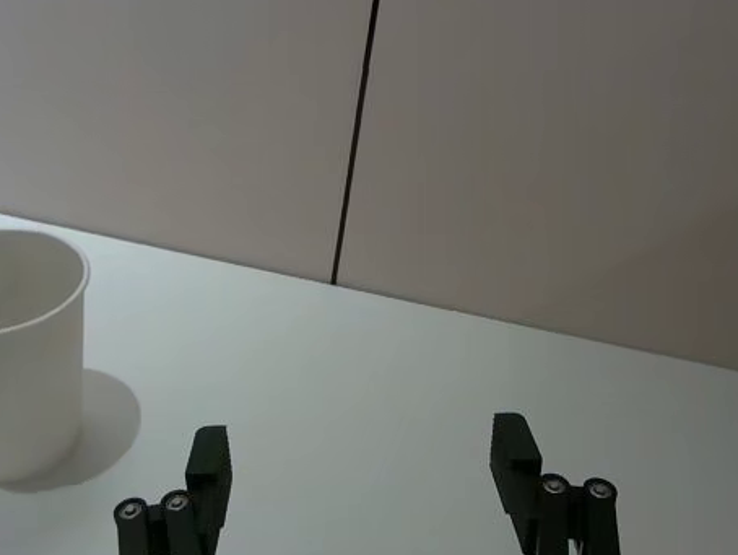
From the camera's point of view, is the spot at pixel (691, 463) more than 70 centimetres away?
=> no
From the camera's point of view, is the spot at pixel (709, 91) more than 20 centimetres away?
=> yes
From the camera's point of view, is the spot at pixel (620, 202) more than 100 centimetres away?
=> no
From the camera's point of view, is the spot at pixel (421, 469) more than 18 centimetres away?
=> yes
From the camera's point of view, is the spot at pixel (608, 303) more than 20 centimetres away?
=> yes
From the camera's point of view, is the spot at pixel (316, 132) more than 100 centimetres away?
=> no
